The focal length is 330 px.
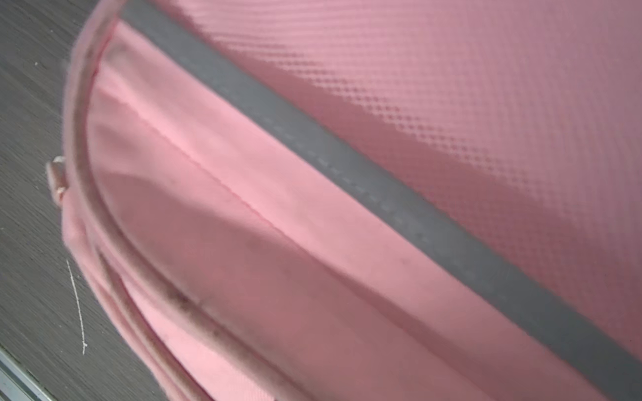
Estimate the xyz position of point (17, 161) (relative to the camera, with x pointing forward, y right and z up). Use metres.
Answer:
(0.268, -0.251, 0.030)

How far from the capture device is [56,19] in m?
0.239

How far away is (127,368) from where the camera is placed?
26.5 cm

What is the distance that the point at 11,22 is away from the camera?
0.251m

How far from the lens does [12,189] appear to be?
275 mm

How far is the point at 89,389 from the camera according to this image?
28.1 centimetres

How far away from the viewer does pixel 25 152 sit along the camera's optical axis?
26.4 cm

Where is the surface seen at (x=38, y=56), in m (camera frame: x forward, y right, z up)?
(0.248, -0.213, 0.100)

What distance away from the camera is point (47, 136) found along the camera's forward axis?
256 mm

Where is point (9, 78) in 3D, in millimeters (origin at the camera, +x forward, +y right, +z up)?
(259, -247, 89)

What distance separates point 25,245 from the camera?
279mm

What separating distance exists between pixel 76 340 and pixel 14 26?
239 mm

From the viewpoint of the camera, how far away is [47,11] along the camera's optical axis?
24.0 centimetres
